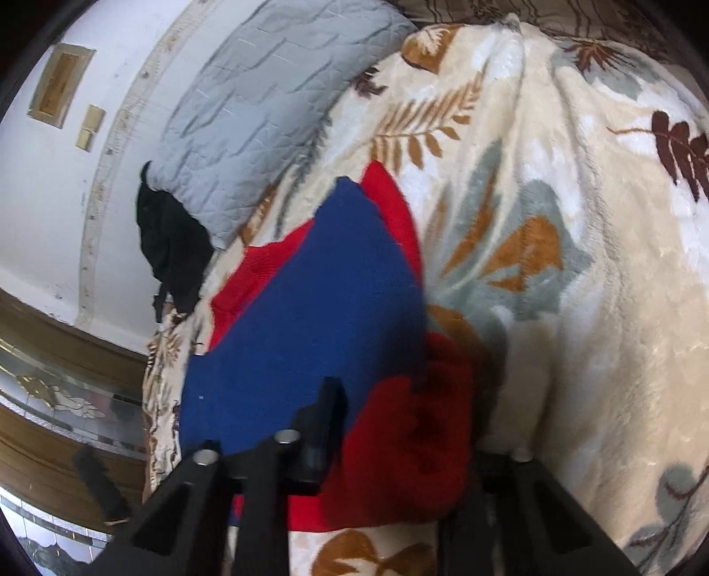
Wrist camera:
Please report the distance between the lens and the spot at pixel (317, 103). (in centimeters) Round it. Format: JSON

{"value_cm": 33}

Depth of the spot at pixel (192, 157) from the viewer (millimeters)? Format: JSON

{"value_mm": 383}

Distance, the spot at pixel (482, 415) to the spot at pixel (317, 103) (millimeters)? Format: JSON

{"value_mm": 446}

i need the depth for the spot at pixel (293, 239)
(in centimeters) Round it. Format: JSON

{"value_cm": 26}

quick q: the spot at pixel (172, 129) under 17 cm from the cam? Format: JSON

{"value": false}

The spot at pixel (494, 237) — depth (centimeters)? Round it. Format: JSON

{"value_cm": 11}

